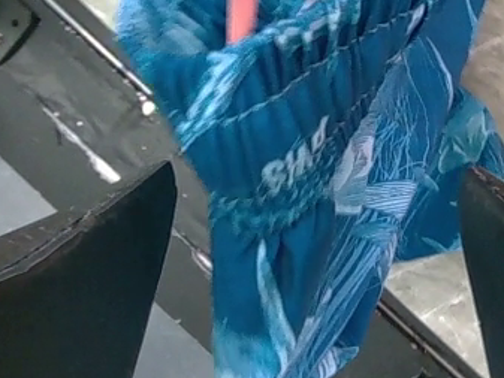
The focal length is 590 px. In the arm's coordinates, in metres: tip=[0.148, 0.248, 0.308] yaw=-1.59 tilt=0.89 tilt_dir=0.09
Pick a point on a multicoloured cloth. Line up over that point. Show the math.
Multicoloured cloth: at (329, 130)
Where the gripper would land: (312, 177)
Error right in the image ~ 0.010 m
Error up in the image ~ 0.013 m
Image right, in the arm's axes = (cos(yaw), sin(yaw)) = (cos(-1.59), sin(-1.59)) = (-0.019, -1.000)
Image up, in the arm's axes = (-sin(yaw), cos(yaw)) = (1.000, -0.019)
Move = error right * image right + error up * image up = 0.010 * (-0.019, -1.000) + 0.013 * (1.000, -0.019) = (0.013, -0.010) m
Target = tip + move = (0.148, 0.248) + (0.013, -0.010) = (0.161, 0.238) m
Distance to move = sqrt(0.013**2 + (-0.010)**2) = 0.016 m
Lined up before moving (within 0.02 m)? 0.016 < 0.02, so yes
